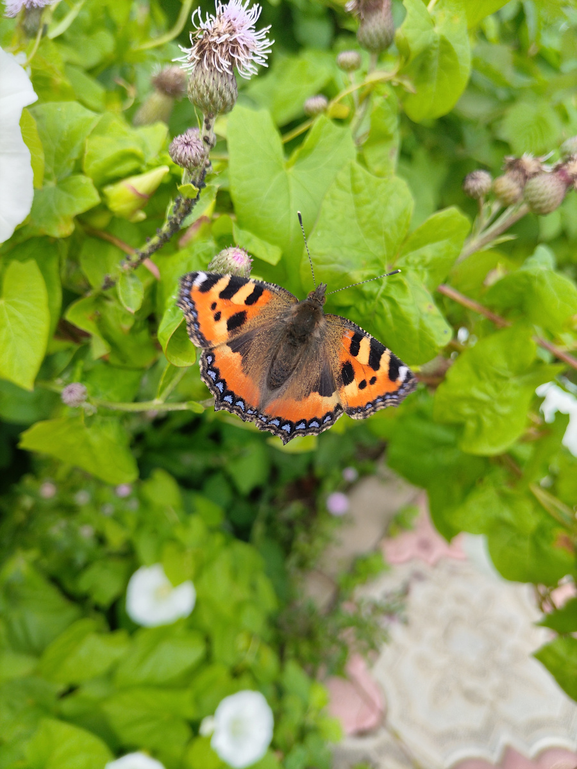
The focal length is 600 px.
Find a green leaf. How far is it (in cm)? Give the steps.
Location: (281, 179)
Edge pixels: (269, 115), (288, 287)
Size in pixels = √((288 − 269)² + (287 − 115)²) = 173 px
Actual size ≈ 3.5 cm
Distance = focal length × actual size / size in pixels = 600 × 3.5 / 173 = 12.1 cm
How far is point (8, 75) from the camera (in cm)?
9.7
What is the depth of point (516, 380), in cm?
13.6
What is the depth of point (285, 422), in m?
0.133
